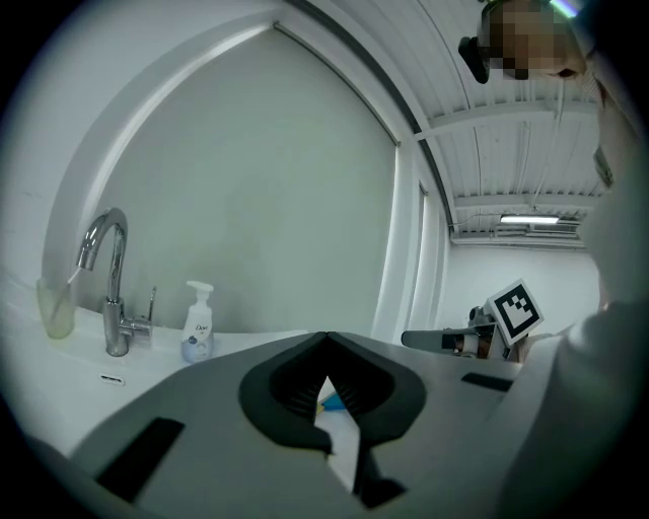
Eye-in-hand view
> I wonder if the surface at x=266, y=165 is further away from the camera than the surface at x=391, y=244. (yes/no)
No.
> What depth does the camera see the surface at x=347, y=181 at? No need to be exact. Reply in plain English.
In this image, the depth of the surface at x=347, y=181 is roughly 80 cm.
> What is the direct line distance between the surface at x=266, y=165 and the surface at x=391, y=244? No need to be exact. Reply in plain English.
A straight line from the surface at x=266, y=165 to the surface at x=391, y=244 would be 101 cm long.
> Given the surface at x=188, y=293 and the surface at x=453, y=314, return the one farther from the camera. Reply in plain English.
In terms of distance to the camera, between the surface at x=188, y=293 and the surface at x=453, y=314 the larger belongs to the surface at x=453, y=314.
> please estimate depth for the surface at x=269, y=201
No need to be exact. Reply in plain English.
The surface at x=269, y=201 is at a depth of 53 cm.
